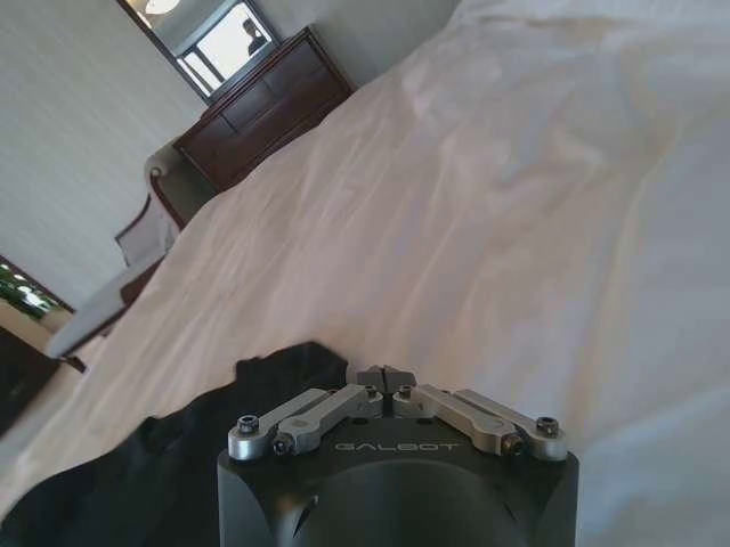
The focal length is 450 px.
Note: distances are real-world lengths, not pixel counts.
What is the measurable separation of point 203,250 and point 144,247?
2849 mm

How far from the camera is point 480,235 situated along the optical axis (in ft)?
1.345

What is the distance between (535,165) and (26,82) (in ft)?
12.815

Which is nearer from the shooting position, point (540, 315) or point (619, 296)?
point (619, 296)

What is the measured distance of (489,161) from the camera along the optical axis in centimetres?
49.1

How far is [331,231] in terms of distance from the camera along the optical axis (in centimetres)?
63.4

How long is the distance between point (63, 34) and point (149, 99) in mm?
634

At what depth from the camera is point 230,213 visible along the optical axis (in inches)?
47.90

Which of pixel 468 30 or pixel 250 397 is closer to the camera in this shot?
pixel 250 397

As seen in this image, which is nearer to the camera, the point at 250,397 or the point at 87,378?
the point at 250,397

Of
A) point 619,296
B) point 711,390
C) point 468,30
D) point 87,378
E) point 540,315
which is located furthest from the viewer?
point 468,30

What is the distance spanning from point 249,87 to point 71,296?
2719 millimetres

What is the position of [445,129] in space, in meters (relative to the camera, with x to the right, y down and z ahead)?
(0.122, -0.210, 0.634)

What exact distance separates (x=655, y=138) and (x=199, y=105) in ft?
11.192

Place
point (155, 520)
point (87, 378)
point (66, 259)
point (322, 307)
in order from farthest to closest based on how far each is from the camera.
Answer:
1. point (66, 259)
2. point (87, 378)
3. point (322, 307)
4. point (155, 520)

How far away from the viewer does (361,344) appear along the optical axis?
1.334 feet

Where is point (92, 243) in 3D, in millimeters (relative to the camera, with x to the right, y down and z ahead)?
(-2279, -290, 3797)

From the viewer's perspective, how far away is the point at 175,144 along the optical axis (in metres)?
2.927

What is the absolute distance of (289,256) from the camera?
678 mm

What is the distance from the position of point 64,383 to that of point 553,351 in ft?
15.248

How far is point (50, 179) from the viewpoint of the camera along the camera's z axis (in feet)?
11.485

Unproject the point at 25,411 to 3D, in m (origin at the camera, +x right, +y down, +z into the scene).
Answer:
(-3.081, 1.247, 4.089)

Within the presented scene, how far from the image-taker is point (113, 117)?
10.737ft
